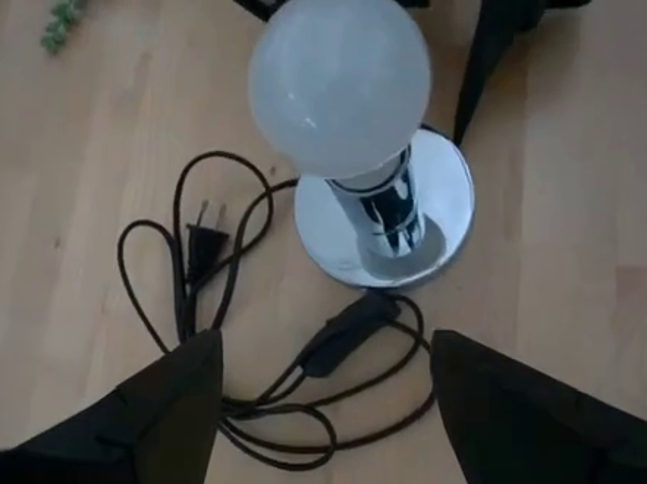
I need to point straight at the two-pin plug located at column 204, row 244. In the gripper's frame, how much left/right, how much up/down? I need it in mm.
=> 61 left / 38 down
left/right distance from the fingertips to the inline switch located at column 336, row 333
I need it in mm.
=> 21 right
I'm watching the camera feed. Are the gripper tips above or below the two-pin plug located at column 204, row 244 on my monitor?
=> below
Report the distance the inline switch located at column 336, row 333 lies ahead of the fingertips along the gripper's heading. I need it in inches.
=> 5.8
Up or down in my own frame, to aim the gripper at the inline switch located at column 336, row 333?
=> down
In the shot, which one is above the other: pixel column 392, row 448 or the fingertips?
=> the fingertips
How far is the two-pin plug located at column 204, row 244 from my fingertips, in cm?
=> 21.6
